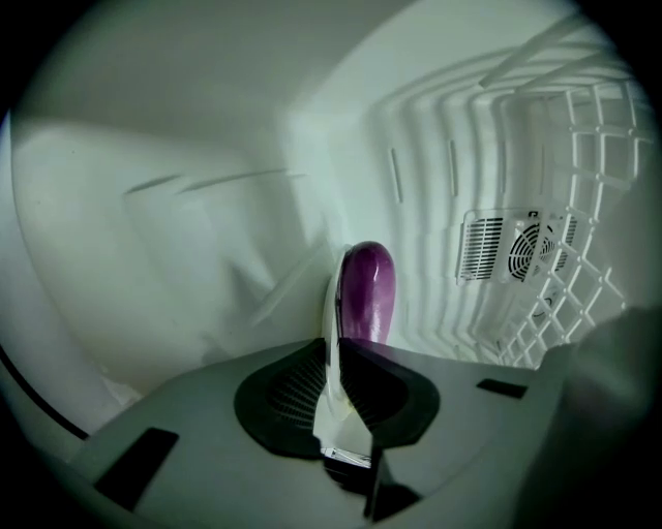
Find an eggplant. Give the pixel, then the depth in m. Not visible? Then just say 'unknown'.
column 367, row 296, 0.127 m

